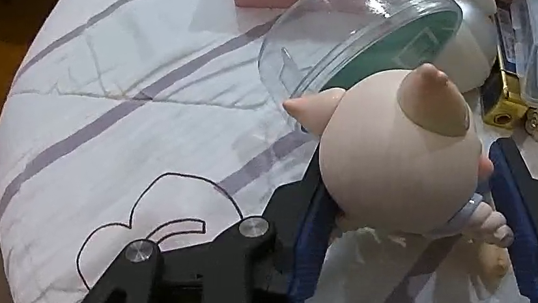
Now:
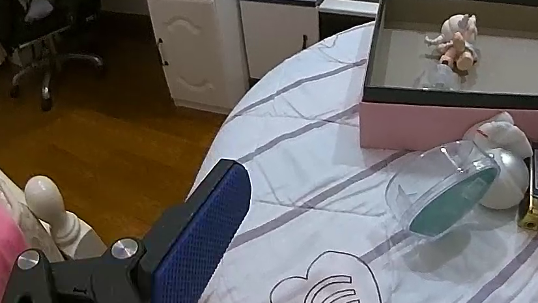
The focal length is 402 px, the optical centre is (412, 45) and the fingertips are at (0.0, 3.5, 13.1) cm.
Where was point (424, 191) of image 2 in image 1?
[325, 57]
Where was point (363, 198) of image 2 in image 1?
[231, 79]
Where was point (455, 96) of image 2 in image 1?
out of view
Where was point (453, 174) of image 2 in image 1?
[375, 24]
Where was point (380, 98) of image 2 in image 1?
out of view
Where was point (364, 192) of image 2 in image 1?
[234, 70]
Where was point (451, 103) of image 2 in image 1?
out of view
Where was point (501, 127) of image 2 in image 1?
out of view
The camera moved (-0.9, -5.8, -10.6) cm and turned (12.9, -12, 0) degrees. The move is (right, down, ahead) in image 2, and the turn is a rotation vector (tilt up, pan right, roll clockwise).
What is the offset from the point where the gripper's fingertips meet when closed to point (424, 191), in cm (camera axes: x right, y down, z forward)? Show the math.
Same point in image 1: (325, 57)
Lens distortion: too large to triangulate
Depth ≈ 23.8 cm
Right of the camera ≈ 0.8 cm
Down from the camera ≈ 9.0 cm
From the fingertips = (right, down, depth) - fingertips = (0.8, 9.0, 23.8) - (0.0, 3.5, 13.1) = (0.8, 5.5, 10.7) cm
Would the fingertips close on that exact spot? no
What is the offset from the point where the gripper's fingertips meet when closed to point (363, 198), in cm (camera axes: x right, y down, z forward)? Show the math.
Same point in image 1: (231, 79)
Lens distortion: too large to triangulate
Depth ≈ 27.3 cm
Right of the camera ≈ -3.5 cm
Down from the camera ≈ 11.0 cm
From the fingertips = (right, down, depth) - fingertips = (-3.5, 11.0, 27.3) - (0.0, 3.5, 13.1) = (-3.5, 7.5, 14.2) cm
Would the fingertips close on that exact spot? no
